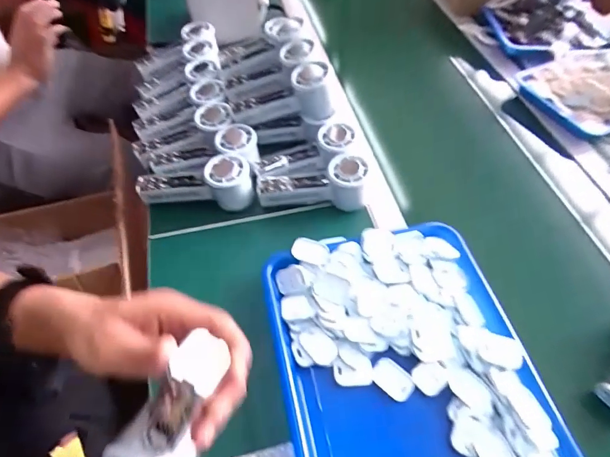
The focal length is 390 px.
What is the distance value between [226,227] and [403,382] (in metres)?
0.299

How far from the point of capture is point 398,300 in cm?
42.5

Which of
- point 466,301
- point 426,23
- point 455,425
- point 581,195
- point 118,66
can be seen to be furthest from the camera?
point 426,23

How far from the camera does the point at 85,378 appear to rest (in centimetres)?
40.4

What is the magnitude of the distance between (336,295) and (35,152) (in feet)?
2.326

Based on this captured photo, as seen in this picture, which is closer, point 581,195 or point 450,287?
point 450,287

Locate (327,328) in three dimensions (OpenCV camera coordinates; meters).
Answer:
(0.025, 0.107, 0.415)

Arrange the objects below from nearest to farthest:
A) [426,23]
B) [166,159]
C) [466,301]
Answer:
[466,301] < [166,159] < [426,23]

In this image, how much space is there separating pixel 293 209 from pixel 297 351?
0.661 feet

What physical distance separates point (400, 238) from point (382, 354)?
140mm

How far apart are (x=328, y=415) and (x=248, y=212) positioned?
273 millimetres

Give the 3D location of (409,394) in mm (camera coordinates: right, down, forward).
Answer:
(106, 168, 393)

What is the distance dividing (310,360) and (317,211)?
0.693 ft

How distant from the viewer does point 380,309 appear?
0.420m

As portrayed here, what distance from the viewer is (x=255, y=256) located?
585mm

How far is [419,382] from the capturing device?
400mm

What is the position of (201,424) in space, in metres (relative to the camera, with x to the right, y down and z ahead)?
(-0.065, 0.124, 0.244)

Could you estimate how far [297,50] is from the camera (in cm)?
54.7

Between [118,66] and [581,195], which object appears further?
[118,66]

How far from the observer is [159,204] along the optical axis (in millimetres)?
534

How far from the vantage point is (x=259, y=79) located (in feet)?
1.882

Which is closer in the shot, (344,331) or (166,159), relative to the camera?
(344,331)

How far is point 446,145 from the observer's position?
193.3cm
